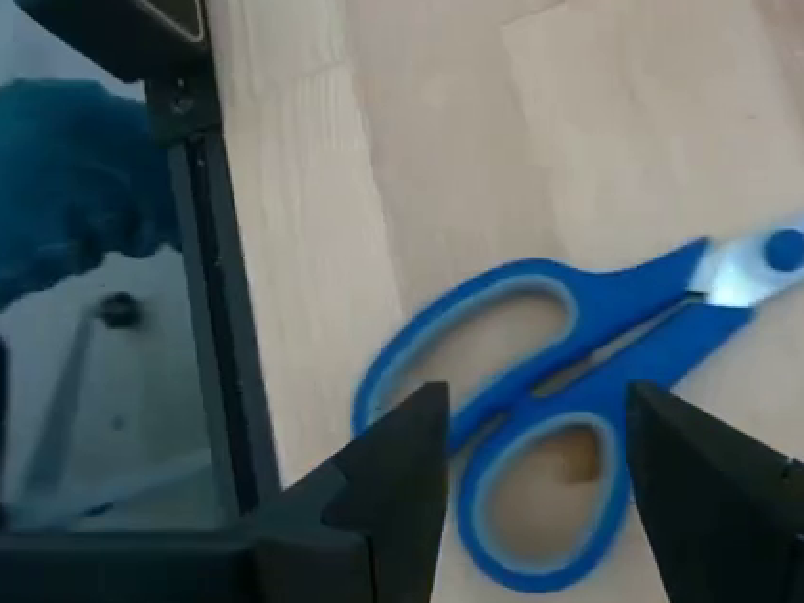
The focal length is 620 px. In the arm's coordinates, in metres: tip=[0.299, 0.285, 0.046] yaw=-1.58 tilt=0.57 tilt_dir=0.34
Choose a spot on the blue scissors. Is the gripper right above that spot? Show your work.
Blue scissors: pixel (628, 364)
Where the gripper would land: (556, 403)
Gap right in the image: about 0.018 m
Gap up in the image: about 0.009 m
Image right, in the arm's axes = (cos(yaw), sin(yaw)) = (cos(-1.58), sin(-1.58)) = (-0.009, -1.000)
Image up, in the arm's axes = (-sin(yaw), cos(yaw)) = (1.000, -0.009)
Move = gap right * image right + gap up * image up = 0.018 * (-0.009, -1.000) + 0.009 * (1.000, -0.009) = (0.009, -0.018) m
Goal = tip + move = (0.299, 0.285) + (0.009, -0.018) = (0.308, 0.267) m
Length of the move = sqrt(0.009^2 + (-0.018)^2) = 0.02012 m
Lined up (within 0.02 m)? 0.02012 >= 0.02, so no
